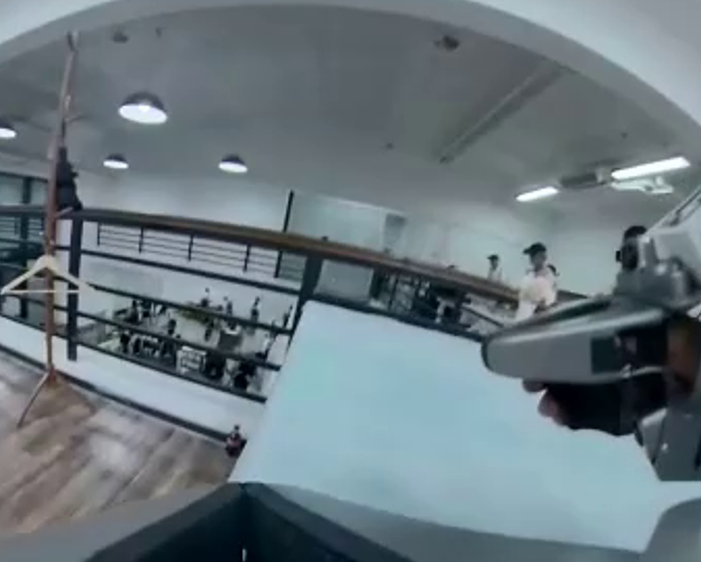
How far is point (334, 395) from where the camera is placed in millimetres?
463

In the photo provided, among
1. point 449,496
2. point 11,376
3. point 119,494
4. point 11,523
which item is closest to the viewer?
point 449,496

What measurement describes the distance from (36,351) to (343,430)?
6.629 ft

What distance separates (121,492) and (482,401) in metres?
1.17

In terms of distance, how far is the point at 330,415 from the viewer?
39.7 centimetres

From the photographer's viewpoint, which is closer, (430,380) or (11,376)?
(430,380)

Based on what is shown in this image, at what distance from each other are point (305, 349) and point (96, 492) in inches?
37.91

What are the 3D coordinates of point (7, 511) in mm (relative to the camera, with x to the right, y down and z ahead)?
(-1011, 718, 412)

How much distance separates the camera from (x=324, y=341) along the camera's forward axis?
28.61 inches

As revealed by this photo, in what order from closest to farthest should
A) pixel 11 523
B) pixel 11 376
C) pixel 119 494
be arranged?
pixel 11 523, pixel 119 494, pixel 11 376

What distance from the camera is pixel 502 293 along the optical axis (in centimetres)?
134.1

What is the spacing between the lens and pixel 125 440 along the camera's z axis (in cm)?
99.3

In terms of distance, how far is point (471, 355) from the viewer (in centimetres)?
100.4

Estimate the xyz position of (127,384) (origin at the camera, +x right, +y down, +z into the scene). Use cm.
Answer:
(-114.7, 53.7, 129.6)

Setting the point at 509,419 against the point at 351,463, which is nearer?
the point at 351,463

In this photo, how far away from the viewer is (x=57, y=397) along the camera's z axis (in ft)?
3.39

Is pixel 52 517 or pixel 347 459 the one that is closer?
pixel 347 459

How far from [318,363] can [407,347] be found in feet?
1.24

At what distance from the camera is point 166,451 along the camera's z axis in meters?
1.05

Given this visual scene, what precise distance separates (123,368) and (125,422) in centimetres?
44.8

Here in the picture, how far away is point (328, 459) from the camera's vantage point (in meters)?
0.30

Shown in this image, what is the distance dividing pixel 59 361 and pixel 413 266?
192.4 cm

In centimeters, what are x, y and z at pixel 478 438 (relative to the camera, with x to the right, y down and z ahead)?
(20.5, 22.6, 45.4)
